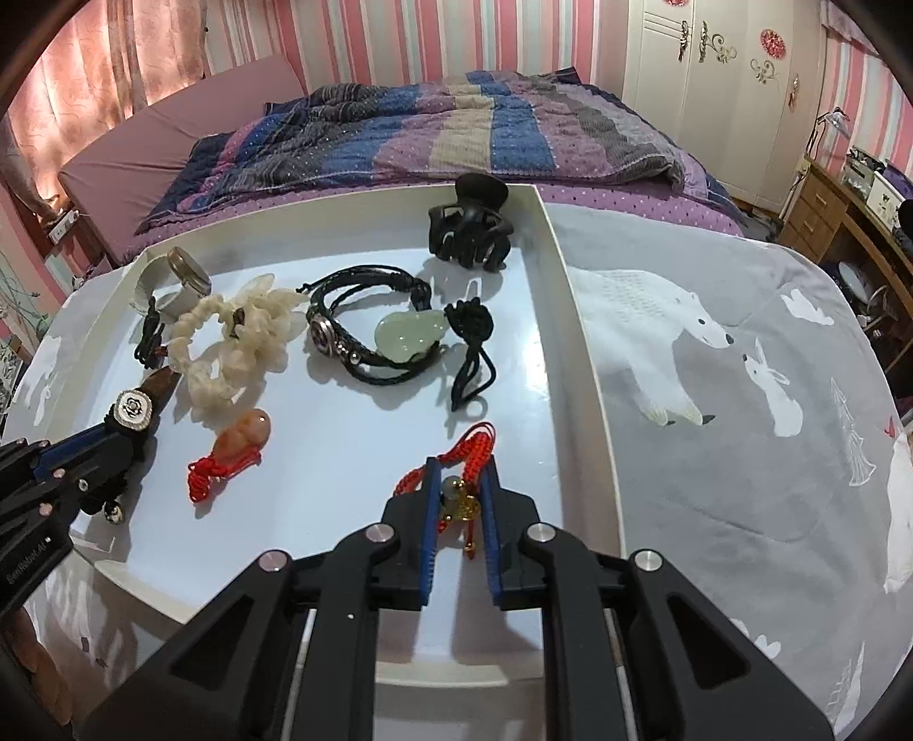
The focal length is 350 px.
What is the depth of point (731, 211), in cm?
70.2
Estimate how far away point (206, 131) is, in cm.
114.4
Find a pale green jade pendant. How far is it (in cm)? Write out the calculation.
Location: (408, 334)
Edges: (373, 337), (444, 335)
Size in the image = √((444 − 373)² + (337 − 335)²) = 71 px
Physical size ≈ 3.2 cm
Depth = focal length × physical size / size in the image = 350 × 3.2 / 71 = 15.8 cm
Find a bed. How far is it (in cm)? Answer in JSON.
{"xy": [456, 125], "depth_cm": 95.0}
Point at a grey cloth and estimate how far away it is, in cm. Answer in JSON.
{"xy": [742, 456], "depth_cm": 12.3}
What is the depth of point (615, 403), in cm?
14.5
